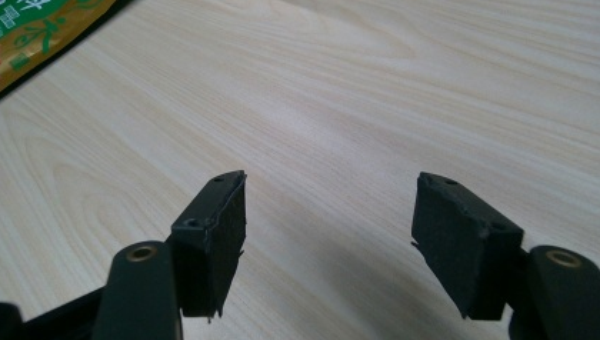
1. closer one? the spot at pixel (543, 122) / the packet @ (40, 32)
The spot at pixel (543, 122).
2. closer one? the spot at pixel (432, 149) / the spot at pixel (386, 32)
The spot at pixel (432, 149).
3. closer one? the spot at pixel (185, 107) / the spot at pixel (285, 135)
The spot at pixel (285, 135).
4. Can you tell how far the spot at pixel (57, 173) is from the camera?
189 millimeters.
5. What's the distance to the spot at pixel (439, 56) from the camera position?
166 millimeters.
